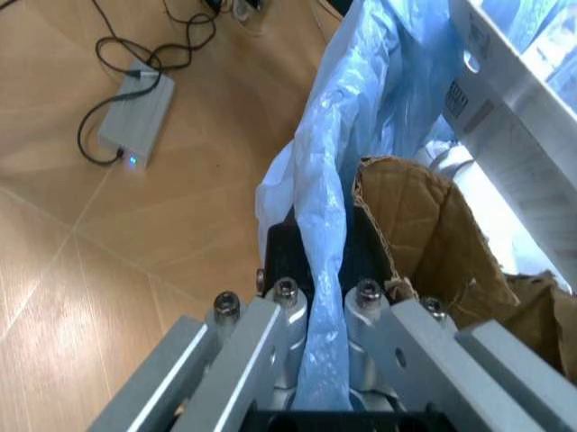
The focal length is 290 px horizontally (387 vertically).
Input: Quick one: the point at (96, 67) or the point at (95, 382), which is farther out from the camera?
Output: point at (96, 67)
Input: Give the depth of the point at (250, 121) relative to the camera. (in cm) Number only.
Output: 113.8
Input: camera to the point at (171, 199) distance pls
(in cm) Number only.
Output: 89.7
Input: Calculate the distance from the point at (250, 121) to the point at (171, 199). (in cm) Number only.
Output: 39.9
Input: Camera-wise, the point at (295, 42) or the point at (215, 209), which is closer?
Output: point at (215, 209)
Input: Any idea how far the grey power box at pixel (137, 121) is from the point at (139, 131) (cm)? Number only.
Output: 2.9
